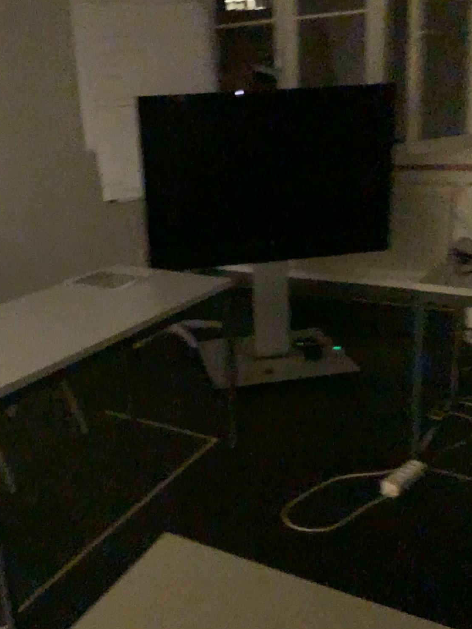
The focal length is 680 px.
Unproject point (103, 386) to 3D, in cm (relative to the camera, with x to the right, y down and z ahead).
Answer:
(-67, 36, 343)

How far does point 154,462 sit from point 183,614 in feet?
5.94

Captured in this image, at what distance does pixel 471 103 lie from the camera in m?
3.87

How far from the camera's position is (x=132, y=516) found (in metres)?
2.41

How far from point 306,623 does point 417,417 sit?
2.20 meters

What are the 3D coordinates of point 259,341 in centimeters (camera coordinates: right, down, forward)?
(13, 16, 387)

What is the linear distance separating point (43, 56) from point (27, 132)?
42 centimetres

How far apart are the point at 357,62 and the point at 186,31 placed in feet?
3.50

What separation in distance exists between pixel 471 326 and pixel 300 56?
6.55ft

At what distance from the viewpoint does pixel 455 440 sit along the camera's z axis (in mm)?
2823

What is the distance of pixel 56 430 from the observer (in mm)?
3001

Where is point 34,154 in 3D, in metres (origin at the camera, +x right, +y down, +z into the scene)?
(-1.08, -0.85, 3.57)

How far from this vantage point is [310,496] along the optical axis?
2458 mm

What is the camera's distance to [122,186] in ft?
11.9

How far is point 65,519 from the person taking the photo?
240 cm

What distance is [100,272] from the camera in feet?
9.09

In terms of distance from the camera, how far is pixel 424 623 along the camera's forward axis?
93 centimetres
